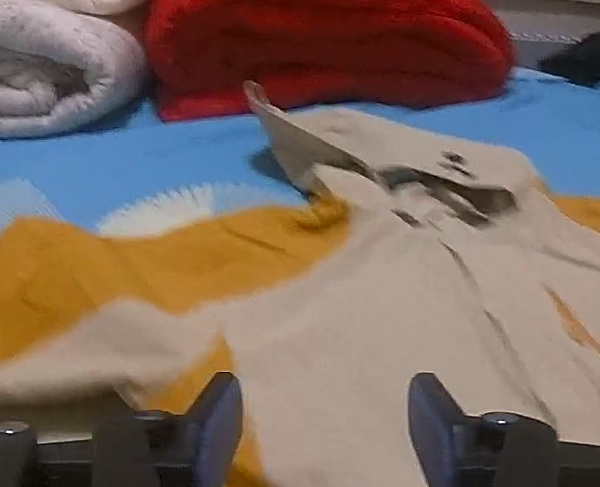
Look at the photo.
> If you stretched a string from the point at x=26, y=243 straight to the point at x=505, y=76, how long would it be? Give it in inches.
about 31.8in
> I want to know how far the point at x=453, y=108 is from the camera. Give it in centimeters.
about 98.4cm
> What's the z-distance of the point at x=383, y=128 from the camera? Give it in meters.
about 0.797m
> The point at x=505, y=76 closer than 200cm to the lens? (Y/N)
Y
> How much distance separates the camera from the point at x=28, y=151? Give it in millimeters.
about 886mm
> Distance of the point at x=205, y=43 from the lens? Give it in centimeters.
about 92.5cm
